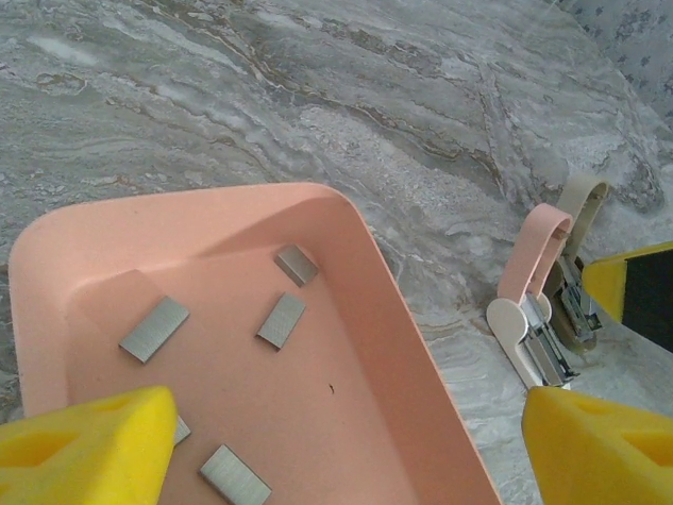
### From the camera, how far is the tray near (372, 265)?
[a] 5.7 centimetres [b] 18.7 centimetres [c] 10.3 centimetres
[b]

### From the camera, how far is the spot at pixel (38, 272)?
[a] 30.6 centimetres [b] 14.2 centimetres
[b]

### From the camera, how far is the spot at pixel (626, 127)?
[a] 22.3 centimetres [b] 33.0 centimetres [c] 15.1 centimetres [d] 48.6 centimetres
[d]

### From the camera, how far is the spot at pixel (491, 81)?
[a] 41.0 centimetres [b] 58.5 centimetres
[a]

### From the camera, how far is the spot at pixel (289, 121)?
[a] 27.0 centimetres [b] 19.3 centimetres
[a]

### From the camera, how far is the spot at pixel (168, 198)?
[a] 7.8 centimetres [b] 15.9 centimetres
[b]

